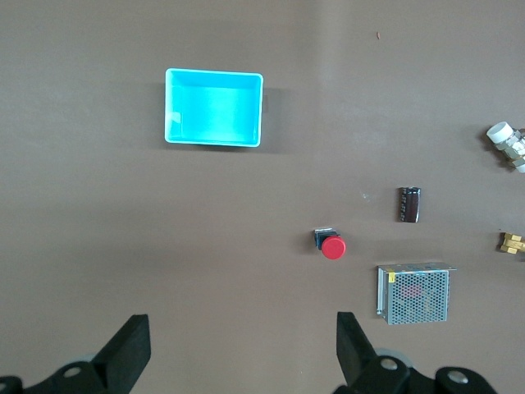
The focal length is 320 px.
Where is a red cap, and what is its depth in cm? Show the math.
Pixel: (334, 246)
Opposite edges: (321, 247), (345, 247)
Span in pixels = 345 - 321 = 24 px
Real span: about 3.9 cm
Depth = focal length * real span / span in pixels = 320 * 3.9 / 24 = 52.0 cm
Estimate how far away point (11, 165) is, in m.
0.542
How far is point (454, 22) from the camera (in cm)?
54.0
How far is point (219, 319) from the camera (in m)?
0.595
